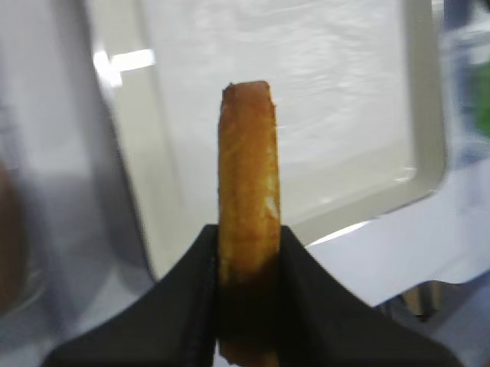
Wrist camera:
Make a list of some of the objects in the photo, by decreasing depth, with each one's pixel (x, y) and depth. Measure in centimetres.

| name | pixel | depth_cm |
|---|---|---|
| white rectangular tray | [354, 84] | 30.7 |
| brown round object | [13, 251] | 21.3 |

